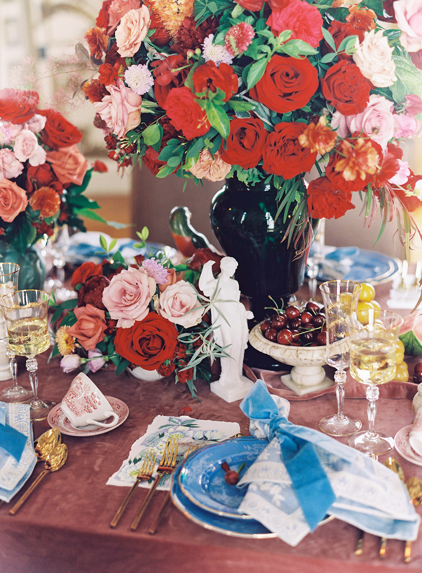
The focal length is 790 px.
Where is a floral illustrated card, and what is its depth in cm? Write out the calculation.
Pixel: (160, 438)
Edge pixels: (108, 481), (236, 422)
Size in pixels = √((236 − 108)² + (481 − 422)²) = 141 px
Real size ≈ 19.4 cm
Depth = focal length × real size / size in pixels = 790 × 19.4 / 141 = 108.7 cm
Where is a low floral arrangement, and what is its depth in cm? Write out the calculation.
Pixel: (139, 316)
Edge pixels: (53, 316), (209, 316)
Size in pixels = 209 − 53 = 156 px
Real size ≈ 23.6 cm
Depth = focal length × real size / size in pixels = 790 × 23.6 / 156 = 119.5 cm
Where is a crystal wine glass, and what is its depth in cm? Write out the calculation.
Pixel: (339, 349)
Edge pixels: (339, 280), (339, 435)
Size in pixels = 435 − 280 = 155 px
Real size ≈ 21.4 cm
Depth = focal length × real size / size in pixels = 790 × 21.4 / 155 = 109.1 cm
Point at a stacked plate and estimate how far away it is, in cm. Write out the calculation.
Pixel: (214, 490)
Edge pixels: (214, 444), (221, 532)
Size in pixels = √((221 − 214)² + (532 − 444)²) = 88 px
Real size ≈ 10.7 cm
Depth = focal length × real size / size in pixels = 790 × 10.7 / 88 = 96.1 cm
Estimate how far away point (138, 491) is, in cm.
98.1
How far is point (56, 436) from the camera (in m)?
1.07
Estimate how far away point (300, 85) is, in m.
1.03
